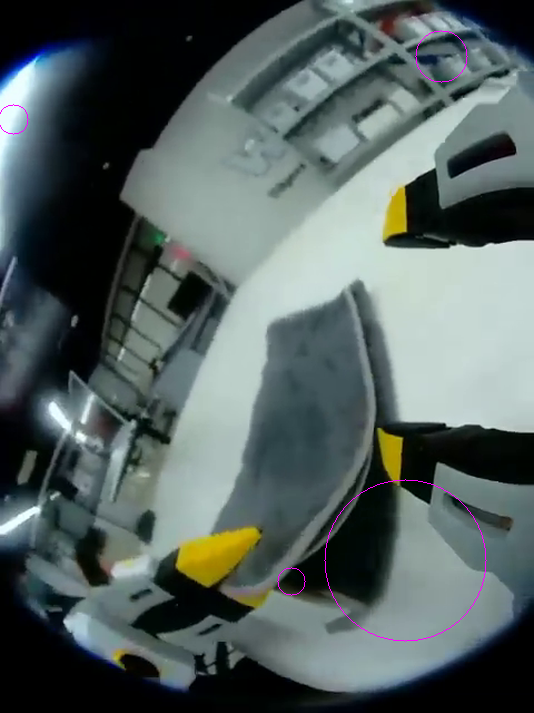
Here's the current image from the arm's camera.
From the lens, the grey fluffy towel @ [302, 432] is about twenty centimetres away.
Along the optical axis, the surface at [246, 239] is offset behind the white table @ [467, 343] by two hundred forty-three centimetres.
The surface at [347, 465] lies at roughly fifteen centimetres from the camera.
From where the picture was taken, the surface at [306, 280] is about forty-eight centimetres away.
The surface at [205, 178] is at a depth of two hundred twelve centimetres.
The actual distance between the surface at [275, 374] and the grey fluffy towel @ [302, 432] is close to nine centimetres.
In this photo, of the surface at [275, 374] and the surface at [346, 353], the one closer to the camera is the surface at [346, 353].
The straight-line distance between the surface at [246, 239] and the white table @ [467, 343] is two hundred seventy-five centimetres.
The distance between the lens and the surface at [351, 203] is fifty-six centimetres.
